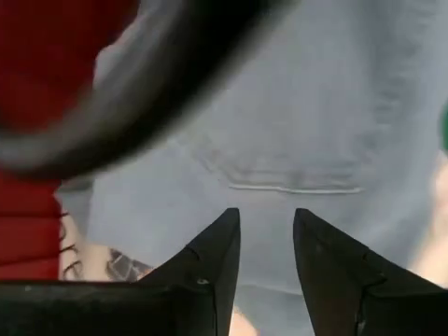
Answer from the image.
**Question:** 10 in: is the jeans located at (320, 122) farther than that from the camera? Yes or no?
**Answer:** no

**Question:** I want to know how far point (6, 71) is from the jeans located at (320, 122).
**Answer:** 7.6 in

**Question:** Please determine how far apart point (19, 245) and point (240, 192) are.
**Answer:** 6.4 in

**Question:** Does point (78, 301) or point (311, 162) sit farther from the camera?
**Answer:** point (311, 162)

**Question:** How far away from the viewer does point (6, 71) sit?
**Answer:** 7.3 in

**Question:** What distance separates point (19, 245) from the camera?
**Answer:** 8.4 in

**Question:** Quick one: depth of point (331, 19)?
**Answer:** 7.1 in

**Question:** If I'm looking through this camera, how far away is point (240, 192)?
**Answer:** 7.7 in

